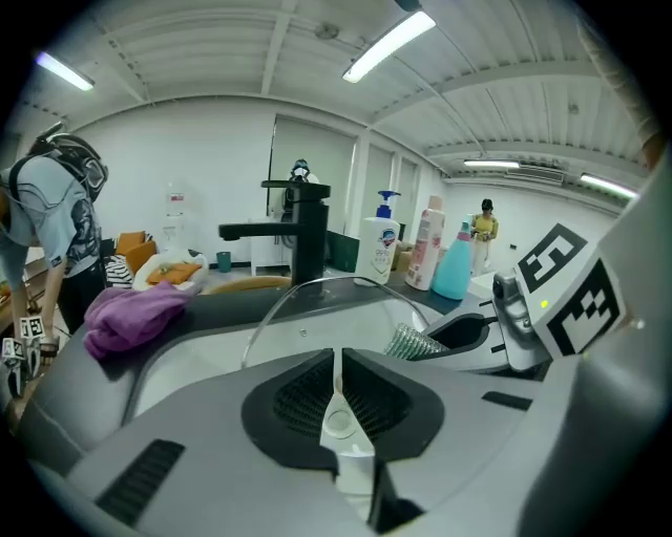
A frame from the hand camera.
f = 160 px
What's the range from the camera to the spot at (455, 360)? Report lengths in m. 0.10 metres
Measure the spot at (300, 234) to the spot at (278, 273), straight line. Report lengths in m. 2.17 metres
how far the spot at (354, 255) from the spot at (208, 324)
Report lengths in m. 2.47 metres
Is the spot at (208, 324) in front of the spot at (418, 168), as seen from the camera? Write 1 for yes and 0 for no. 1
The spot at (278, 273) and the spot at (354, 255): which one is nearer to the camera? the spot at (278, 273)
